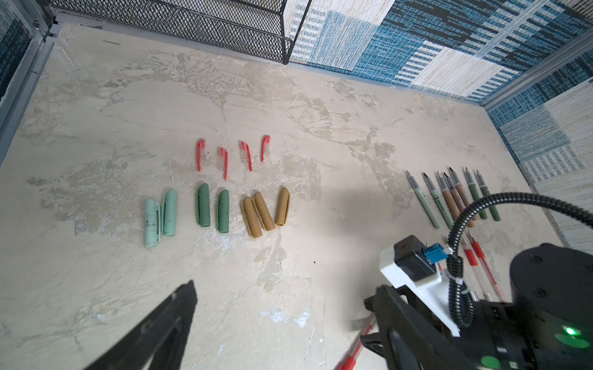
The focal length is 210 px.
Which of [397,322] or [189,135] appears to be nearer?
[397,322]

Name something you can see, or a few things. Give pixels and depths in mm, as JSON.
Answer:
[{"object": "loose caps", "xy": [204, 205], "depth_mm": 289}]

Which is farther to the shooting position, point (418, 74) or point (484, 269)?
point (418, 74)

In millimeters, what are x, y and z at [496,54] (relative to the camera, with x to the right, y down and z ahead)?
(590, -323, 575)

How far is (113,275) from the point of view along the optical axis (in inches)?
9.44

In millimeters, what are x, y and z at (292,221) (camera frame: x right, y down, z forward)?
(12, 64, 332)

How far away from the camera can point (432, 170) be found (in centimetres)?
49.0

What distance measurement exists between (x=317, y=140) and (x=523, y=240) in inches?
21.81

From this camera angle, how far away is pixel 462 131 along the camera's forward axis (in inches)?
23.66

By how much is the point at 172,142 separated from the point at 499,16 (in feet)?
2.493

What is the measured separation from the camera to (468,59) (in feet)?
1.895

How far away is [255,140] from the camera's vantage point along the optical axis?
369 mm

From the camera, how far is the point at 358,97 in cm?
50.9

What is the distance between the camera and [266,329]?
26.5 cm

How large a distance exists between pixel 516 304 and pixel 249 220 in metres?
0.285

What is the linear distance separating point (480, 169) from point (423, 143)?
19.0cm

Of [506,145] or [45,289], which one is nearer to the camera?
[45,289]

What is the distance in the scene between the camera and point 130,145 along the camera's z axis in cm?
30.2
